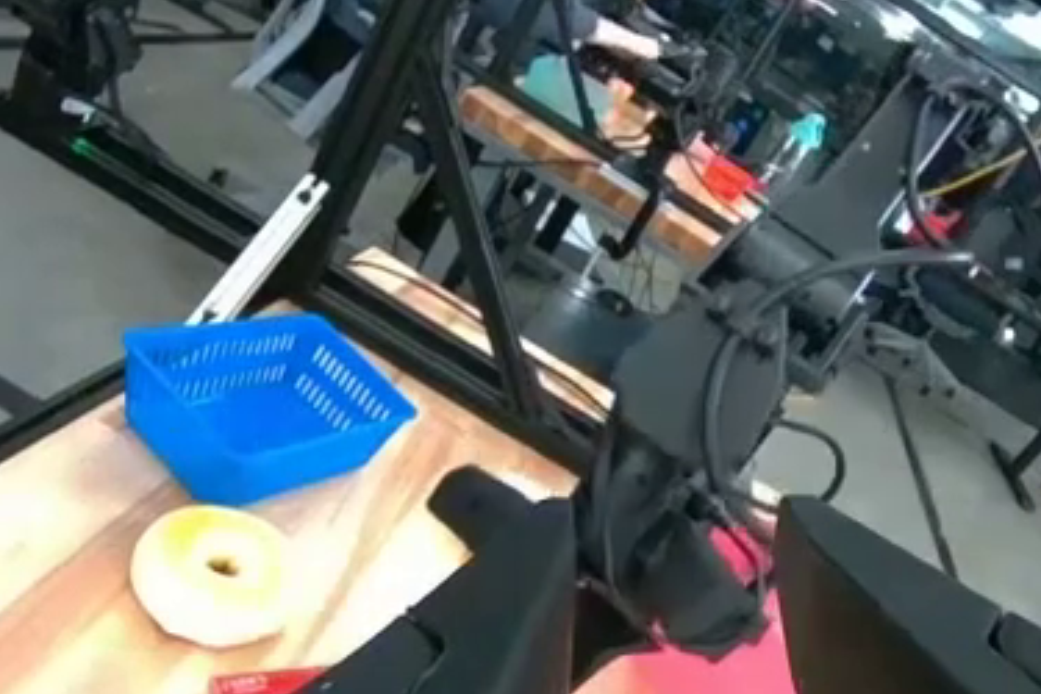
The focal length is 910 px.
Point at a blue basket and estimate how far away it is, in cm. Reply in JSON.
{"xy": [265, 412], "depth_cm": 61.5}
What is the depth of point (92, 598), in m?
0.434
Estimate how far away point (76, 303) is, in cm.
202.7
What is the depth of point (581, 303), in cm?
281.6
